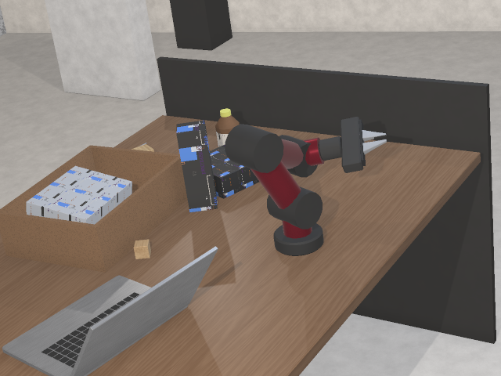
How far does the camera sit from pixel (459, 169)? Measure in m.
2.69 m
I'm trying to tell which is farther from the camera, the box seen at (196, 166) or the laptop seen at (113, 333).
the box
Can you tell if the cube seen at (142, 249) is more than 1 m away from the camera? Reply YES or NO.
YES
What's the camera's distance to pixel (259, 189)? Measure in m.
2.73 m
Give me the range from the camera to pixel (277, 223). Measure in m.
2.55 m
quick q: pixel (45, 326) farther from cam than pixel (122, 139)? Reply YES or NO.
NO
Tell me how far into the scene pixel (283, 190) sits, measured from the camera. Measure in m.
2.32 m
